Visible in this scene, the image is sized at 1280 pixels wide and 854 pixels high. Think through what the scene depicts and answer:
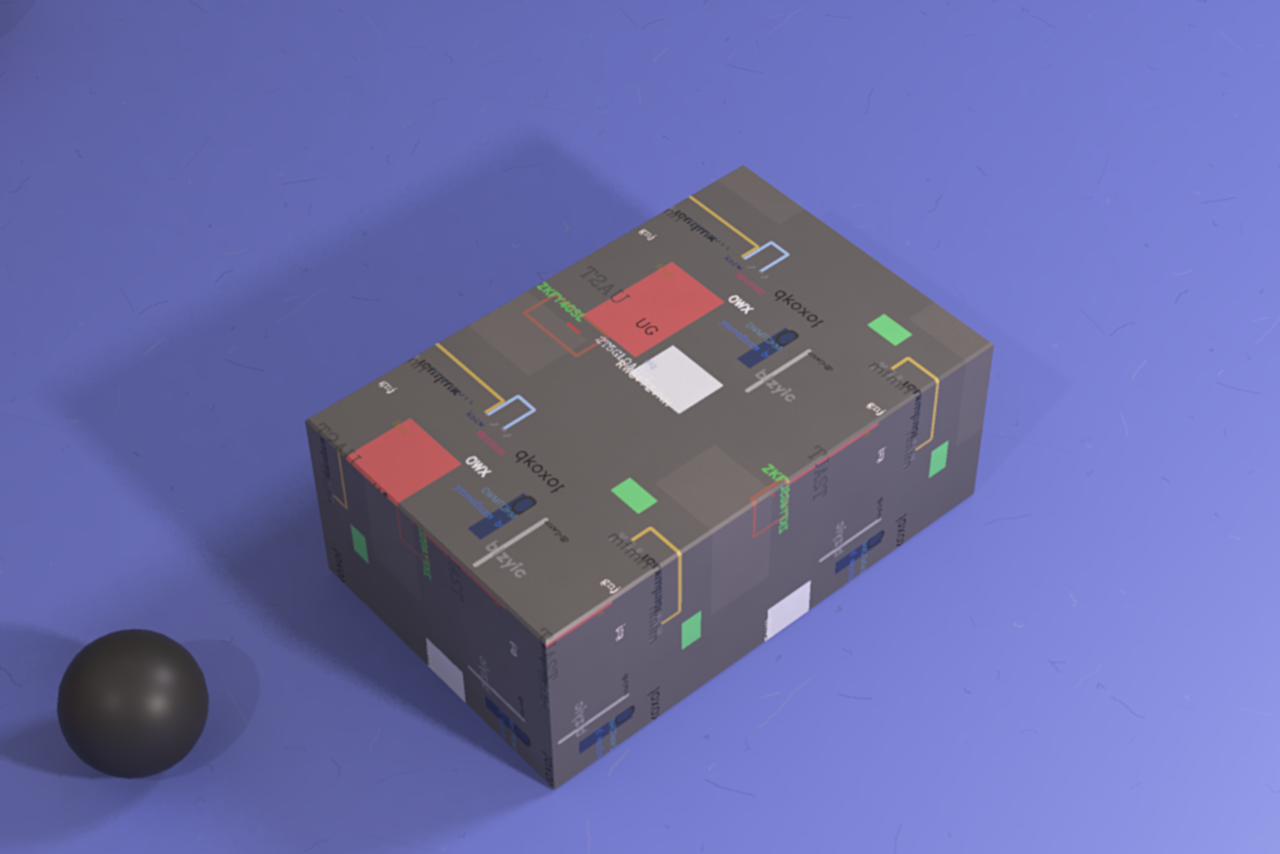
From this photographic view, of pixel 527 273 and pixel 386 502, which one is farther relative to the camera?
pixel 527 273

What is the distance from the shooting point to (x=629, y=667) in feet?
2.08

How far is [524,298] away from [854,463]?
0.11 meters

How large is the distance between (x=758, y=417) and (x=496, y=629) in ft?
0.31

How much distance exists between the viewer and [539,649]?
602mm

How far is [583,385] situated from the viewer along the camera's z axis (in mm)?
659

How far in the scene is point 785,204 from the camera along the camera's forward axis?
71.0cm

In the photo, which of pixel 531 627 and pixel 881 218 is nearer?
pixel 531 627

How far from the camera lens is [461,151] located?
0.83 meters

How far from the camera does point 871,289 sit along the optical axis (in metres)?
0.69

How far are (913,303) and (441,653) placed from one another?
0.17 m

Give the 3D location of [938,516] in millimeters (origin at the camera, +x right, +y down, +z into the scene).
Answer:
(88, 26, 707)

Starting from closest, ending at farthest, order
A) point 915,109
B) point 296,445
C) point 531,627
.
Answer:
point 531,627 < point 296,445 < point 915,109

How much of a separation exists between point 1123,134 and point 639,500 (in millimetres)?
289

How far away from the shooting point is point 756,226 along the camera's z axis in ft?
2.31

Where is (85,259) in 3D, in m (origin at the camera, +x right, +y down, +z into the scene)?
(-0.183, -0.055, 0.792)

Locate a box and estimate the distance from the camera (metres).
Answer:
(648, 465), 0.638 metres

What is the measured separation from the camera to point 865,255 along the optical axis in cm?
69.5
